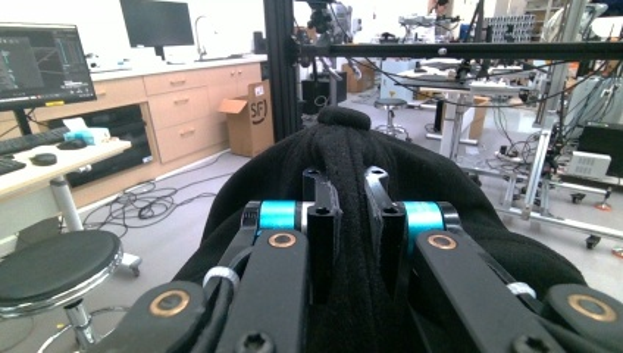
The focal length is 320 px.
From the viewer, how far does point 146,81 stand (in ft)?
7.798

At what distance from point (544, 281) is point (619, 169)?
9.930ft

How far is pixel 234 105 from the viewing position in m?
2.844

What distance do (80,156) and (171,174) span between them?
148.8 centimetres

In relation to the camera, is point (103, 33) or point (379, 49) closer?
point (379, 49)

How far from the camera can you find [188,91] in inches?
105.82

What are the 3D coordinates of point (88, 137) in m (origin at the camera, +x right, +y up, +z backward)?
(-0.929, 0.163, -1.320)

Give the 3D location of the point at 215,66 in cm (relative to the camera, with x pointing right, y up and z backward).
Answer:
(-86.6, 98.4, -285.9)

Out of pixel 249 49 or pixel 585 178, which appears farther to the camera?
pixel 249 49

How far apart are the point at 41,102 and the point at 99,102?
885 mm

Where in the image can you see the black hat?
[346, 156]

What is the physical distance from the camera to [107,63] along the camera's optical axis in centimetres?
246.1

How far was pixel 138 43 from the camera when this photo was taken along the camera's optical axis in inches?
101.96

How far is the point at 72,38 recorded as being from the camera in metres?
1.380

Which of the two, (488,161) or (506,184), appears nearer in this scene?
(506,184)

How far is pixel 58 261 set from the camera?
87.1 centimetres

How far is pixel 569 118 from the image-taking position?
8.238ft

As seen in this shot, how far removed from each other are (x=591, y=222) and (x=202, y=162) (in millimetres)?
2894
